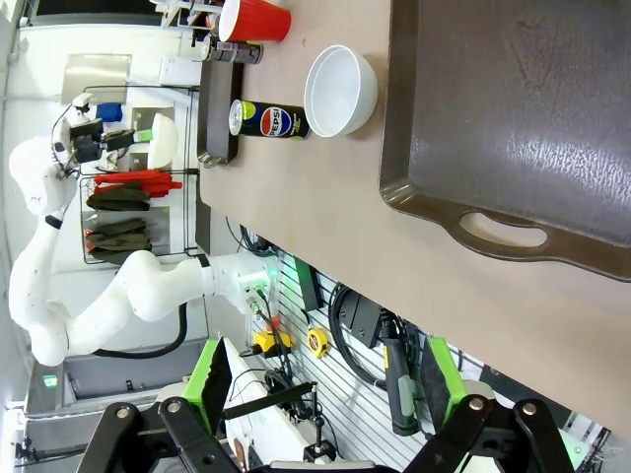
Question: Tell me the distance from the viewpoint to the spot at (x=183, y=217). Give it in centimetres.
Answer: 440.2

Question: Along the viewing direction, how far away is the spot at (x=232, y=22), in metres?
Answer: 0.508

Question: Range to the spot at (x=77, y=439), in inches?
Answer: 109.5

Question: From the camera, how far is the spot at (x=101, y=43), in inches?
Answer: 126.8

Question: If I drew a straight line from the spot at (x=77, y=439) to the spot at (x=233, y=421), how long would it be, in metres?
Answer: 2.993

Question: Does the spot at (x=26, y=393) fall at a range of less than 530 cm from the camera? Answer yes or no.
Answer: Yes

